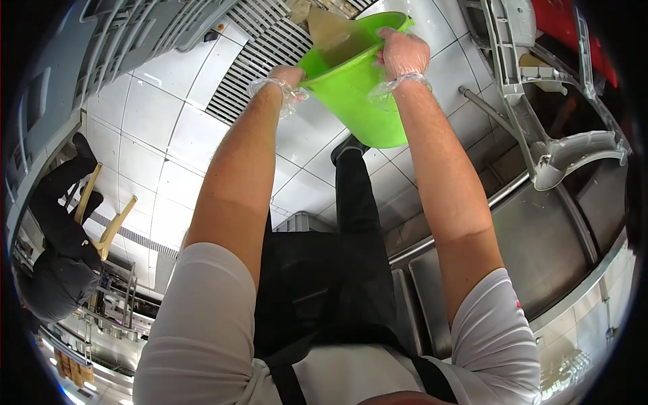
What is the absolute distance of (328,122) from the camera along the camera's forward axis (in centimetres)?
76.6

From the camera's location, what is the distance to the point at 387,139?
1.512 feet

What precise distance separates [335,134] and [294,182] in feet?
1.081

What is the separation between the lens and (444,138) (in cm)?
22.1

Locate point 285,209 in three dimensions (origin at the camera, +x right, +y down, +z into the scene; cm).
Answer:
(-21.9, 3.6, 115.2)

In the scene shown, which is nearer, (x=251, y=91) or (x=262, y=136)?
(x=262, y=136)

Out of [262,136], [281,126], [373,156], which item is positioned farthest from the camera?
[373,156]

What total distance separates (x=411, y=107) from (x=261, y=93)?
0.226 meters

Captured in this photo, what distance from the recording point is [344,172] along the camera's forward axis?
74.5 centimetres

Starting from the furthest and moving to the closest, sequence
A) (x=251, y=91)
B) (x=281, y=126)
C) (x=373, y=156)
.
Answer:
(x=373, y=156), (x=281, y=126), (x=251, y=91)

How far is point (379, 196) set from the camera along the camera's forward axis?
121.1cm

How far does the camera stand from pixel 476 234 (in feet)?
0.676

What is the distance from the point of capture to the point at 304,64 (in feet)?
1.486

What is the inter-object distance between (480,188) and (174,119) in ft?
3.177

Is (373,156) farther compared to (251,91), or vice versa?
(373,156)

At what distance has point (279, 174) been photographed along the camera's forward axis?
3.236 ft

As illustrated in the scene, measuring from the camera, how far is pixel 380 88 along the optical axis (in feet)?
0.796

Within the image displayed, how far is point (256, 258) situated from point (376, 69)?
1.069 ft

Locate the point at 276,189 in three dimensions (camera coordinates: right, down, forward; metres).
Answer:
(-0.242, -0.070, 1.042)

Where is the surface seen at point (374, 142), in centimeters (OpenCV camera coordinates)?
(12.6, -15.4, 50.0)

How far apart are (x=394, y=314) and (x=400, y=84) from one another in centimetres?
50.3

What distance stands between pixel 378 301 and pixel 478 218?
0.327 m
